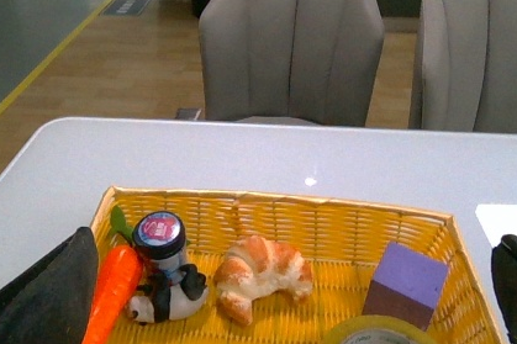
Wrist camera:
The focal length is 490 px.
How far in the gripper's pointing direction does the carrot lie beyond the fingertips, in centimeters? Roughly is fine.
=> 23cm
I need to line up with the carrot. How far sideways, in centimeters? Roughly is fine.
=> 13cm left
